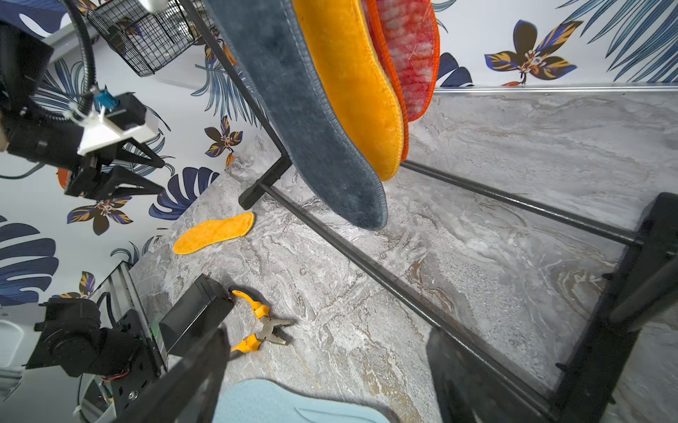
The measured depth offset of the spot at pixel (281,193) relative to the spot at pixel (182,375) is 18.9 inches.
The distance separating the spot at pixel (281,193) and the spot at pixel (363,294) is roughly 11.8 inches.
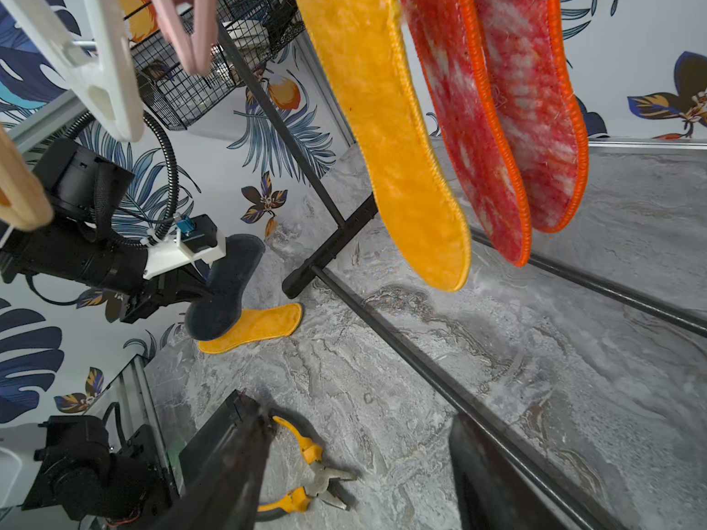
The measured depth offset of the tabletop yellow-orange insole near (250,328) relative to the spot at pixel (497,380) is 9.3 inches.
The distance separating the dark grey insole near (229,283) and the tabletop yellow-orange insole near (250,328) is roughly 5.1 inches.
